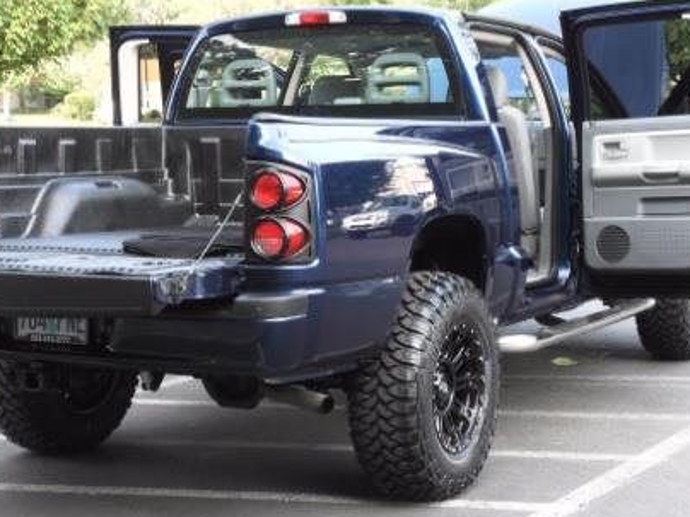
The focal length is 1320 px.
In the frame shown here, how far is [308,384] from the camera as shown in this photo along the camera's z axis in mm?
5021

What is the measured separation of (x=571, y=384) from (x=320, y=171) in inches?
138

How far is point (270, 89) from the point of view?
6.49m

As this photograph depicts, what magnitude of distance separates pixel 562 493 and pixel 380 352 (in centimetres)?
101

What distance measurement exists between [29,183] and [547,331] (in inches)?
99.9

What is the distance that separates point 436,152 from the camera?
515 centimetres

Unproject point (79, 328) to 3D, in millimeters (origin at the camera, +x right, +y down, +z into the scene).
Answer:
(-936, 247, 4633)

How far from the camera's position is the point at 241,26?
21.0ft

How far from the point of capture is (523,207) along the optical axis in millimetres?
6341

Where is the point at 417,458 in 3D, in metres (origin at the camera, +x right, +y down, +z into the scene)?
(0.27, 0.74, 4.92)

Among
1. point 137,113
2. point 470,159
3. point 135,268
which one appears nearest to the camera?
point 135,268

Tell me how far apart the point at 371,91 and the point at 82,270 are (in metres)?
2.16

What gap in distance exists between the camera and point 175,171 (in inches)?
248

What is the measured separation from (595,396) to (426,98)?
220 centimetres

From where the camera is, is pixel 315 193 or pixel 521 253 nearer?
pixel 315 193

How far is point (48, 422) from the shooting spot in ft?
19.2

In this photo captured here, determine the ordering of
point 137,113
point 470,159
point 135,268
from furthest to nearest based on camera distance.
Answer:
1. point 137,113
2. point 470,159
3. point 135,268

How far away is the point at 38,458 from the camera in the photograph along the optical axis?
596 centimetres

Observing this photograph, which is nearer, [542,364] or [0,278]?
[0,278]

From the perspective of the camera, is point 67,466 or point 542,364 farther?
point 542,364

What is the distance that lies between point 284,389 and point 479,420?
0.89 metres

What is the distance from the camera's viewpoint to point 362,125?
483 centimetres

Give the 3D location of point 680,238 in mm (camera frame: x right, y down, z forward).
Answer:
(1584, -98, 6279)
